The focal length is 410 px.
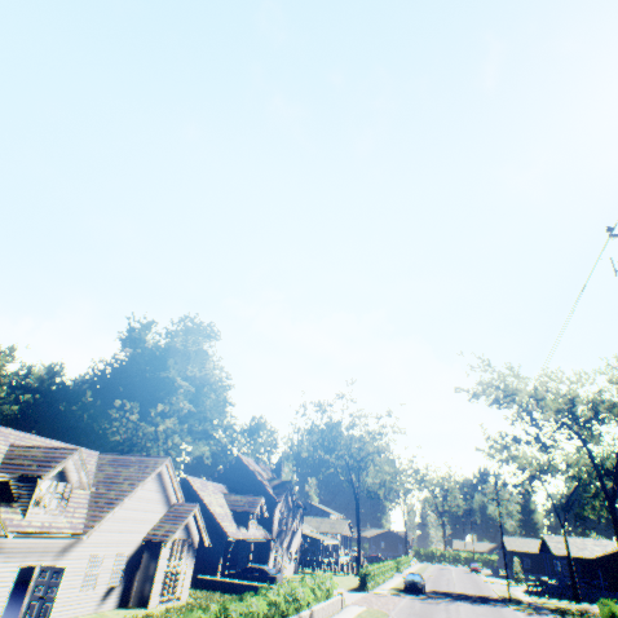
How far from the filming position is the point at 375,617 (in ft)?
88.9

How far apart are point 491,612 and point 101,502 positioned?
31.6 meters

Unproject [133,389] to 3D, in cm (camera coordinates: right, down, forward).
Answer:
(-2893, 1343, 6972)

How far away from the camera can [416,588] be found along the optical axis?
41035 mm

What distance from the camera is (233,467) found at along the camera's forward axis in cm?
4858

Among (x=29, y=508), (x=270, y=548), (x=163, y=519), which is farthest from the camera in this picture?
(x=270, y=548)

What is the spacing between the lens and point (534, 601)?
143 feet

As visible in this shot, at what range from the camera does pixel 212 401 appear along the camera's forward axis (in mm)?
76057

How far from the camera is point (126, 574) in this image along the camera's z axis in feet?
78.9

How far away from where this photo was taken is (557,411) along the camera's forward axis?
29355 mm

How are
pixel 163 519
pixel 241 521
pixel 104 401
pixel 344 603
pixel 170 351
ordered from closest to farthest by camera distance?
pixel 163 519, pixel 344 603, pixel 241 521, pixel 104 401, pixel 170 351

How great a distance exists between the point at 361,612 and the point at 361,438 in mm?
31463

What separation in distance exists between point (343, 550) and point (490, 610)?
4301 centimetres

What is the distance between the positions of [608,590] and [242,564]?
45474 mm

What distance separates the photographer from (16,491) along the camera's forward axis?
1944 cm

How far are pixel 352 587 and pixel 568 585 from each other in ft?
118

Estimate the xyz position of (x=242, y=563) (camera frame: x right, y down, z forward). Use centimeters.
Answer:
(-621, 2380, 4012)

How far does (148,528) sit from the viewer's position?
25.9 metres

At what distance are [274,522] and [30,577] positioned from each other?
22112mm

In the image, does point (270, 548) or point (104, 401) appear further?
point (104, 401)

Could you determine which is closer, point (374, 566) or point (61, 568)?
point (61, 568)

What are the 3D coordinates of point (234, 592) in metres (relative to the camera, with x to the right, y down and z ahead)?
(-5.46, 20.93, 31.71)

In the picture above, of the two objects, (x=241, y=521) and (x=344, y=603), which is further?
(x=241, y=521)
